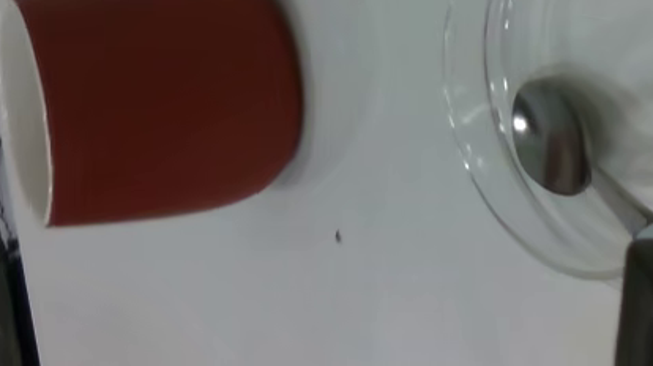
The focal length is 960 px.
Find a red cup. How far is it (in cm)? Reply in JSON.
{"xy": [149, 79], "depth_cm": 30.5}
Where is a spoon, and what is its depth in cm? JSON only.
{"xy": [549, 134], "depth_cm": 21.1}
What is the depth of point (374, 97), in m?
0.296
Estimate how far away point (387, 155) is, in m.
0.295
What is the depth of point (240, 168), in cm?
32.9
